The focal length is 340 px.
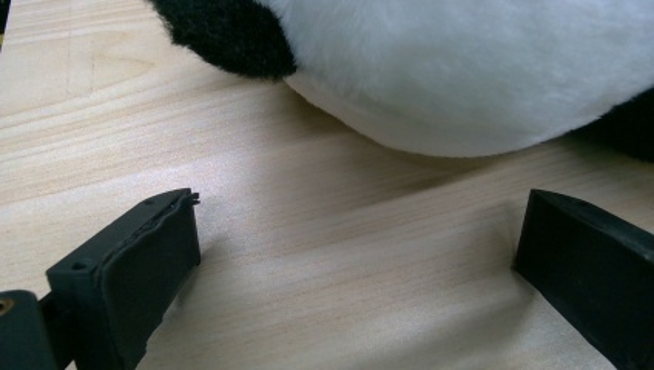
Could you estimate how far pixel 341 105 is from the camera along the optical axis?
0.075 metres

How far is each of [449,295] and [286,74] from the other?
0.241ft

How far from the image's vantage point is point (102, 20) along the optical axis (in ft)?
0.477

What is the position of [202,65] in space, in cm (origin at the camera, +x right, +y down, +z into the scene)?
(-5.0, -4.8, 13.3)

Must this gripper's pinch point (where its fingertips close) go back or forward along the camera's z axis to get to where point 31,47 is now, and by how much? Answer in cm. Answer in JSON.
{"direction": "forward", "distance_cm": 2.5}

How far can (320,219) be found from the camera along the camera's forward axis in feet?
0.342

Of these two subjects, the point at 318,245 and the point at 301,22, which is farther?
the point at 318,245

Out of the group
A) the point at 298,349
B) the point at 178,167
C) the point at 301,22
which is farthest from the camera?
the point at 178,167

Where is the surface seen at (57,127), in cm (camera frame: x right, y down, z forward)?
(-9.7, -2.1, 12.0)

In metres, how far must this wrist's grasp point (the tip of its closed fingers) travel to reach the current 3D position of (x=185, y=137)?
0.064

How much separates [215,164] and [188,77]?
42 mm

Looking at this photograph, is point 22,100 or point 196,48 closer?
point 196,48

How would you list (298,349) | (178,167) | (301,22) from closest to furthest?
(301,22)
(298,349)
(178,167)

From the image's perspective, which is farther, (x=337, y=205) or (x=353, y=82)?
(x=337, y=205)

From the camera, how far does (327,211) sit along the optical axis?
0.105 m

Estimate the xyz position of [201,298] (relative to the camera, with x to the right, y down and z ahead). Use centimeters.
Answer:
(-3.5, 3.2, 9.4)

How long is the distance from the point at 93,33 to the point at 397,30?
0.147m

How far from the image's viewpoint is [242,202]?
107mm

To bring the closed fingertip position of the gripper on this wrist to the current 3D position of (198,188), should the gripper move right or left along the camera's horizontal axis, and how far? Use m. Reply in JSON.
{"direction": "left", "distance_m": 0.052}

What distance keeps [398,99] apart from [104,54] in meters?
0.133

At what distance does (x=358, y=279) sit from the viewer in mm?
96

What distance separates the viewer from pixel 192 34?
0.208ft

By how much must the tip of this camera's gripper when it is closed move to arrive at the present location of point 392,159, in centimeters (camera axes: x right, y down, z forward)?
(1.3, -1.6, 0.0)

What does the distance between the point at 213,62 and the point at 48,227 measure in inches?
3.23

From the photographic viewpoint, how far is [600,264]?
0.211ft

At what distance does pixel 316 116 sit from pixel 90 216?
8.1 centimetres

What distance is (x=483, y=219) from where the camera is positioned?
0.104 m
